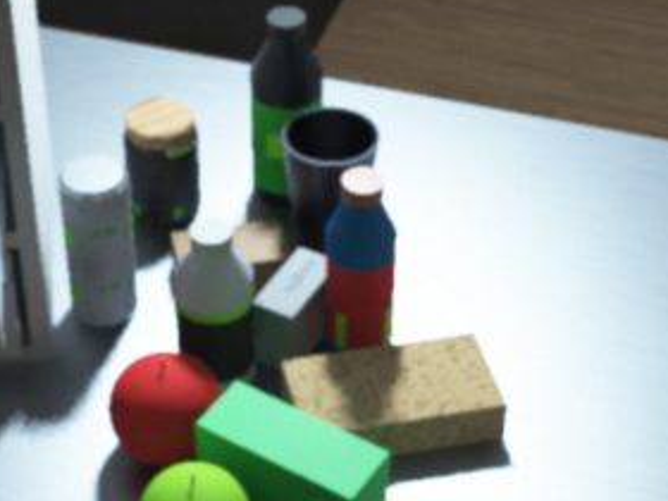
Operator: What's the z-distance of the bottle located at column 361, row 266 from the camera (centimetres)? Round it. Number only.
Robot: 124
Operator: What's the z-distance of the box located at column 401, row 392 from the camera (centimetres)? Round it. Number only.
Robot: 123
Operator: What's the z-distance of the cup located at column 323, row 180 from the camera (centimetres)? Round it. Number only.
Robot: 133
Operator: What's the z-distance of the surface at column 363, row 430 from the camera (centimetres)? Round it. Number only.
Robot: 121
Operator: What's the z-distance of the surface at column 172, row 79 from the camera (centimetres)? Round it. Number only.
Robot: 159
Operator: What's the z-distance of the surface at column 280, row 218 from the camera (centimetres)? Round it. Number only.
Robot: 143
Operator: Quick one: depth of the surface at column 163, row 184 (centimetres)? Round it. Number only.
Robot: 139
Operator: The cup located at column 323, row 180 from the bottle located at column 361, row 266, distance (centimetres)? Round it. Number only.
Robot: 12
